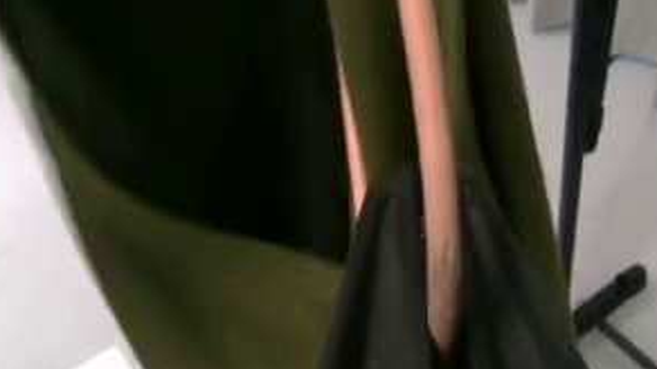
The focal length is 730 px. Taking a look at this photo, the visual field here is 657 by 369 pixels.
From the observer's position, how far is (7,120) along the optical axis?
1834 millimetres

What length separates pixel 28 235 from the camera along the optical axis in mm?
1566

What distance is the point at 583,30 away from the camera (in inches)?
29.44

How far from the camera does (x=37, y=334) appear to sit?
4.551 feet

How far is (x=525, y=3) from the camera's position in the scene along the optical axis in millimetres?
1826

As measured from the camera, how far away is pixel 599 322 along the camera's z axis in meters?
1.222

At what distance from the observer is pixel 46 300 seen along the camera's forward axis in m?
1.440

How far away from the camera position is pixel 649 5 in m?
1.518

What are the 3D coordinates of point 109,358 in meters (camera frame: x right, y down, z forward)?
(-0.396, 0.316, 1.332)

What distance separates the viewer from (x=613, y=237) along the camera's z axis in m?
1.353
